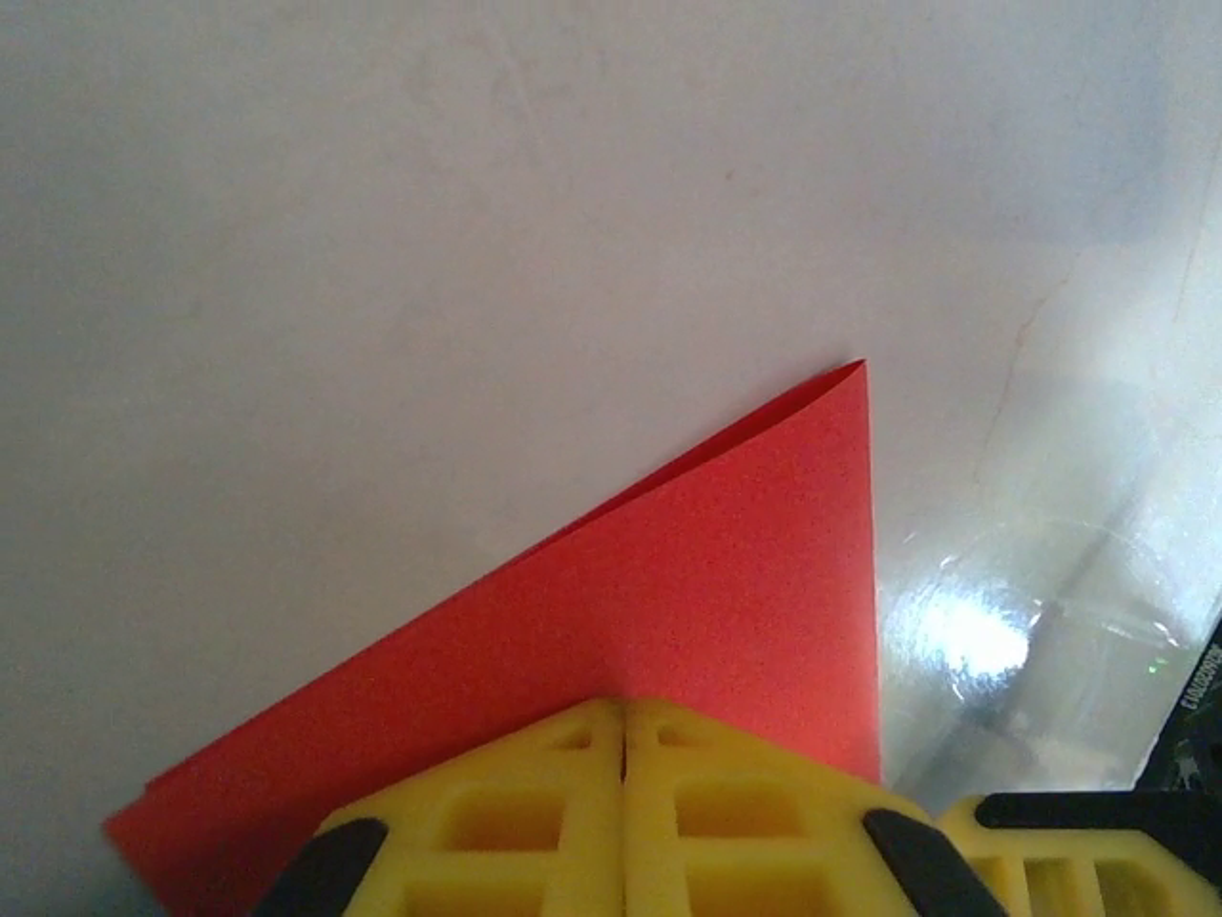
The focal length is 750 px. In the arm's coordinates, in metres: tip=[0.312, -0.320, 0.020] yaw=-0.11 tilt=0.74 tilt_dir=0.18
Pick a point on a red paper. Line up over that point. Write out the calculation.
Red paper: at (711, 591)
Spot straight below the gripper: (615, 730)
Error right in the picture ≈ 0.015 m
Error up in the picture ≈ 0.015 m
Picture right, in the arm's axes = (cos(yaw), sin(yaw)) = (cos(-0.11), sin(-0.11)) = (0.994, -0.110)
Picture up, in the arm's axes = (-sin(yaw), cos(yaw)) = (0.110, 0.994)
Move = error right × picture right + error up × picture up = 0.015 × (0.994, -0.110) + 0.015 × (0.110, 0.994) = (0.017, 0.013) m
New position = tip + move = (0.312, -0.320) + (0.017, 0.013) = (0.329, -0.307) m
Distance to move = √(0.017² + 0.013²) = 0.021 m
Lined up to begin with (within 0.02 m)? 0.021 ≥ 0.02, so no
